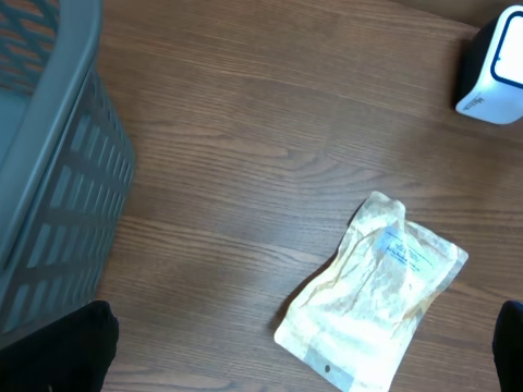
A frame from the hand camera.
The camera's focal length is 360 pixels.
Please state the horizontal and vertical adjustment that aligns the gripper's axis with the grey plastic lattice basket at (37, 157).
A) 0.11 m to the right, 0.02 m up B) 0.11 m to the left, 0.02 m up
B)

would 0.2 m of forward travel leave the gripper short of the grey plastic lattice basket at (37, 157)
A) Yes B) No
B)

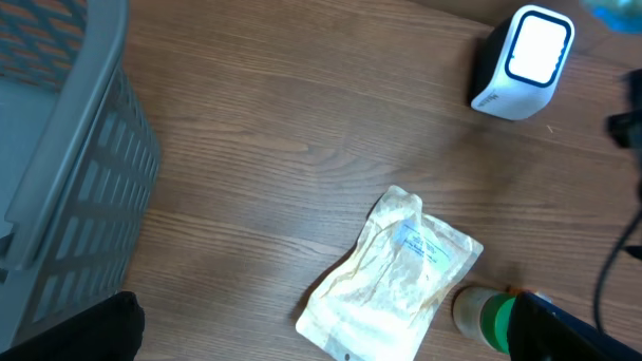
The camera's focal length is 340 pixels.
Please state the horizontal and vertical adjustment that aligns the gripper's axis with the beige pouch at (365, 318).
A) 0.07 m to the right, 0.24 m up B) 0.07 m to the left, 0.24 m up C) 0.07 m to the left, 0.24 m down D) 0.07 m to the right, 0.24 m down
D)

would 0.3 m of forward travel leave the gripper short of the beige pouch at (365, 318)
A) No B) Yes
A)

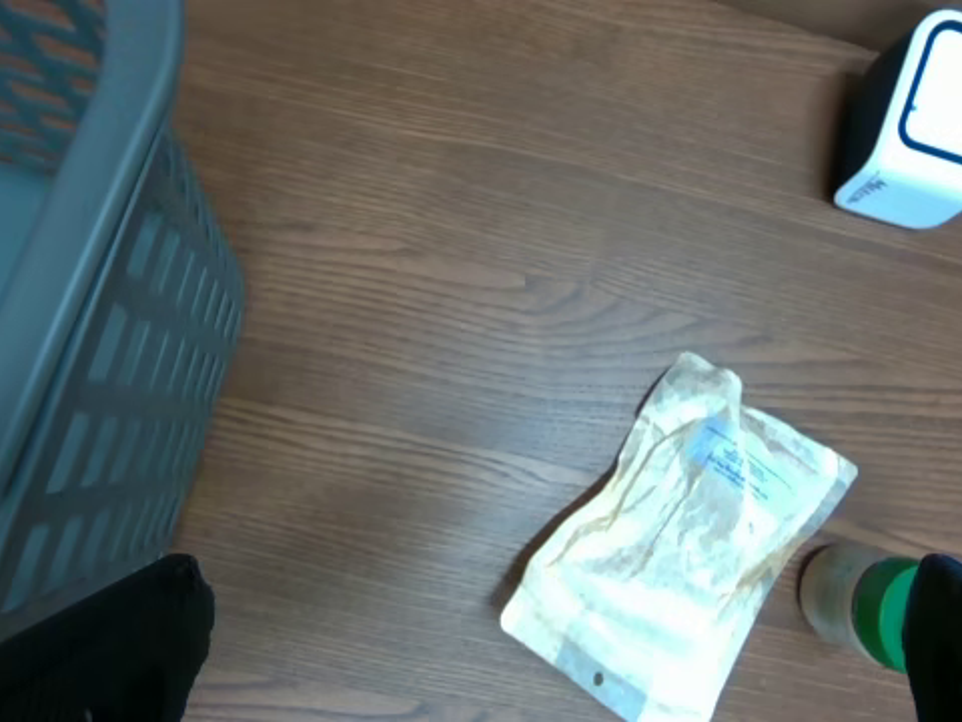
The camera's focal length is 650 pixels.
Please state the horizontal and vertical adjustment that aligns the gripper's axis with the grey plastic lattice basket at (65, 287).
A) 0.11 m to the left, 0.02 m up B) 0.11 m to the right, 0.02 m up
A)

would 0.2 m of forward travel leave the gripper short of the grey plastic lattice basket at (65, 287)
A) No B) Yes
A)

